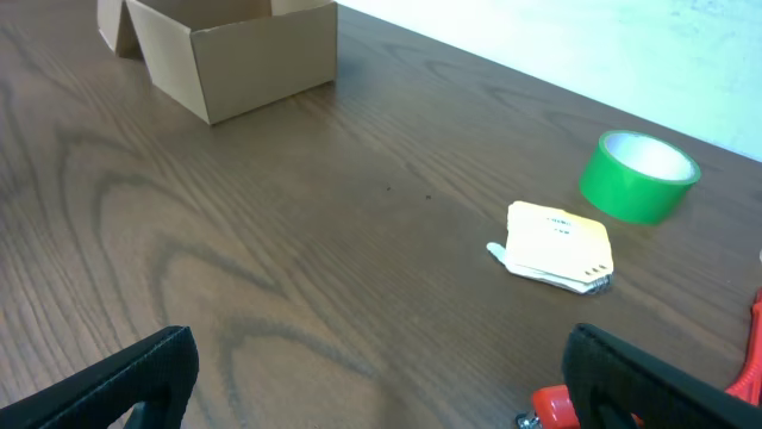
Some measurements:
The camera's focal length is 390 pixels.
Is the tape roll at (638, 174) less or more of a hazard to an arm working on the left side of the view than to one on the right?
Answer: Less
If you push the tape roll at (638, 174) sideways from its right side, as seen from the camera, does it move away from the gripper or toward the gripper?
Answer: Toward the gripper
